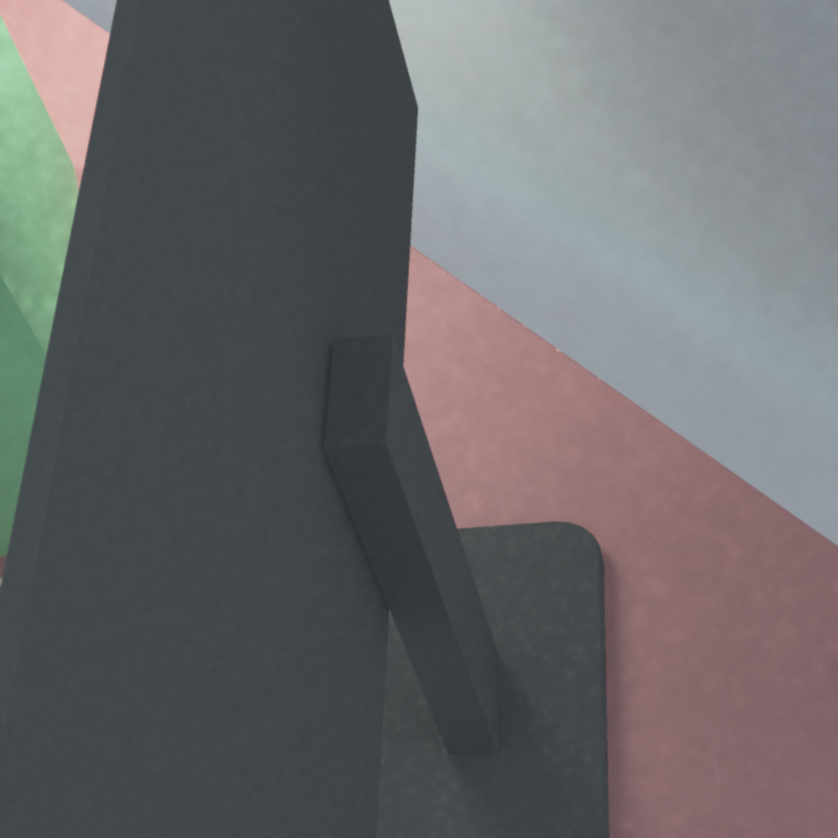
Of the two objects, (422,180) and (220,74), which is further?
(422,180)

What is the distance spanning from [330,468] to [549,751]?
0.26 metres

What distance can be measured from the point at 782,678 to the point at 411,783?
7.64 inches

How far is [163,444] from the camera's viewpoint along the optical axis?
560 millimetres

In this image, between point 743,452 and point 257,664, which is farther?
point 743,452

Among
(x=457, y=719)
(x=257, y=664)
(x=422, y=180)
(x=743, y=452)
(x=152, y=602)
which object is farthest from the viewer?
(x=422, y=180)

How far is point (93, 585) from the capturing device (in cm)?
49.3

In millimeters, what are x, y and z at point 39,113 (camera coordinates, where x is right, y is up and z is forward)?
(-241, 194, 1217)

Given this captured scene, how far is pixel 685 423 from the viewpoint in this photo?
1.27m

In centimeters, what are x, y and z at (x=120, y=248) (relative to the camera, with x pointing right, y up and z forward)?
(-8.4, 4.8, 53.6)

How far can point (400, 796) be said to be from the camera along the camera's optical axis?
95.7 cm

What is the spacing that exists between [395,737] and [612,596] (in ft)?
0.45

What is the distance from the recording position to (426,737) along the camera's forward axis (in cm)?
97.4

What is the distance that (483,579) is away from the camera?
1.02 m

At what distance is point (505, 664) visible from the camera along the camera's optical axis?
99.0 cm

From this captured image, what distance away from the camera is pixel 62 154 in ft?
4.12

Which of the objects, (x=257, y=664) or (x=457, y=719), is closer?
(x=257, y=664)

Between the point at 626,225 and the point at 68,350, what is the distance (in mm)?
688

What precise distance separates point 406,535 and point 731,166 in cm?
31.9

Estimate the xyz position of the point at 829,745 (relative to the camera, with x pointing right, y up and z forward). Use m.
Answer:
(0.202, -0.160, 0.939)

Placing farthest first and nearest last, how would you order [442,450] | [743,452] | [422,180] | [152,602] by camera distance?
1. [422,180]
2. [743,452]
3. [442,450]
4. [152,602]

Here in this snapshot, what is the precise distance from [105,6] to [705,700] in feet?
2.97

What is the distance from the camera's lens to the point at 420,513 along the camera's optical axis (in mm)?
807
